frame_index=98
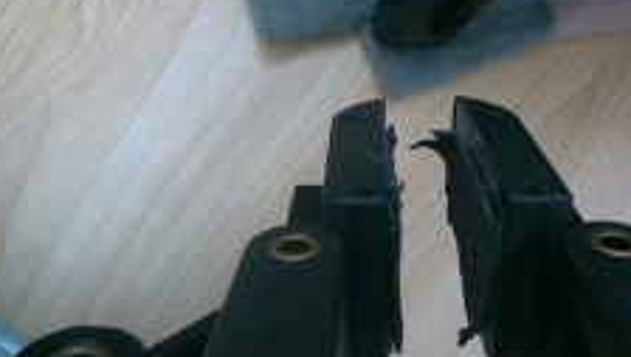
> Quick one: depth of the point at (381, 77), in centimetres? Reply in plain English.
21 cm from the camera.
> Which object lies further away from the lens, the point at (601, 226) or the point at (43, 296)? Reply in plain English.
Looks like the point at (43, 296).
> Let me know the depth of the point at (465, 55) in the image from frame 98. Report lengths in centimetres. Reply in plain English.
21 cm or so.
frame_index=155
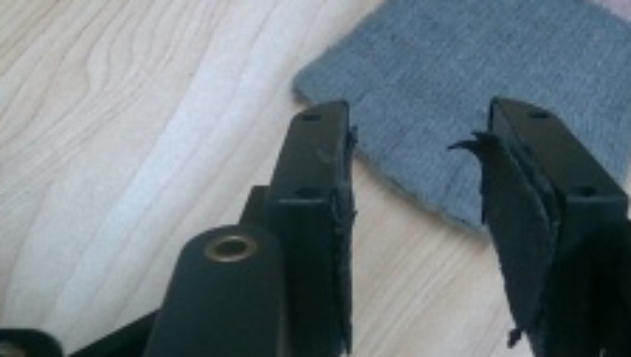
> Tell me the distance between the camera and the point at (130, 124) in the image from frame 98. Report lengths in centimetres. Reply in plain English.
I'd say 21 cm.
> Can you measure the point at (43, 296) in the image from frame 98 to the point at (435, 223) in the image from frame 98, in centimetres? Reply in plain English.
I'd say 12 cm.
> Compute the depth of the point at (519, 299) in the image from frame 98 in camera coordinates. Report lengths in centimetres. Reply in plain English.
Roughly 8 cm from the viewpoint.
